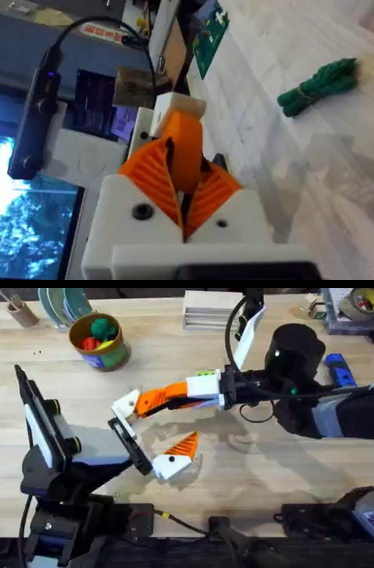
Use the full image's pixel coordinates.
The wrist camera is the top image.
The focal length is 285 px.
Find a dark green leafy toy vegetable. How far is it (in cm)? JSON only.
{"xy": [319, 86], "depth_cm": 29.6}
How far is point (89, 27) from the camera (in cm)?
319.2
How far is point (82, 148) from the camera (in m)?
0.313
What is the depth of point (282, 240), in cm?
33.3
